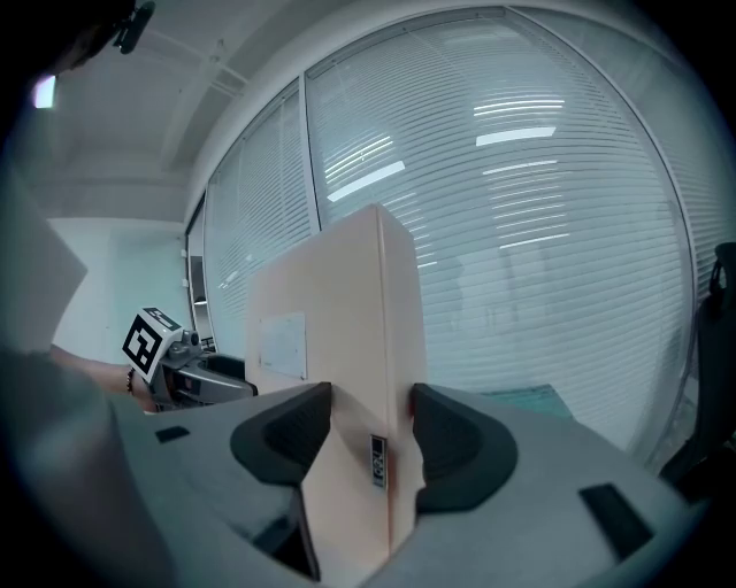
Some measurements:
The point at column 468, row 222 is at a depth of 12.0 inches.
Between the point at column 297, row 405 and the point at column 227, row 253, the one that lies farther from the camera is the point at column 227, row 253.
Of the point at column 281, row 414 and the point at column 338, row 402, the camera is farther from the point at column 338, row 402.
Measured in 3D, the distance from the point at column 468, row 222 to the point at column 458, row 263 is 3.4 inches.
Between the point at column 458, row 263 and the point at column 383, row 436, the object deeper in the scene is the point at column 458, row 263.
